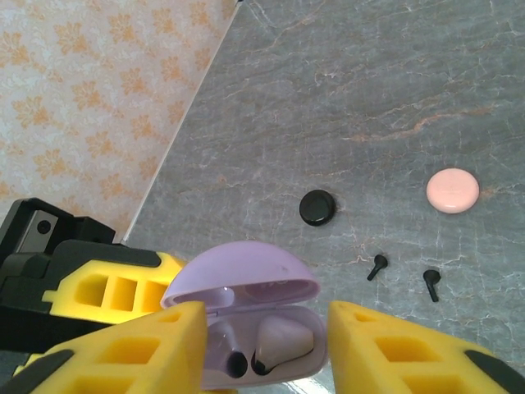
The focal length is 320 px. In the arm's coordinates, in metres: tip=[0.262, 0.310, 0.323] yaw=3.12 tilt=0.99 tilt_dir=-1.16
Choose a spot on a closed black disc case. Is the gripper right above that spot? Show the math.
Closed black disc case: at (317, 208)
Where the gripper would land: (269, 315)
Error right in the image ≈ -0.101 m (measured in the arm's xy plane; from this camera angle, the point appears right of the landing spot)
Error up in the image ≈ 0.145 m
Image right, in the arm's axes = (cos(yaw), sin(yaw)) = (cos(3.12), sin(3.12)) = (-1.000, 0.022)
Image up, in the arm's axes = (-sin(yaw), cos(yaw)) = (-0.022, -1.000)
Move = error right * image right + error up * image up = -0.101 * (-1.000, 0.022) + 0.145 * (-0.022, -1.000) = (0.098, -0.147) m
Target = tip + move = (0.262, 0.310) + (0.098, -0.147) = (0.360, 0.163) m
Length of the move = sqrt(0.098^2 + (-0.147)^2) = 0.177 m
Lined up (within 0.02 m)? 0.177 >= 0.02, so no
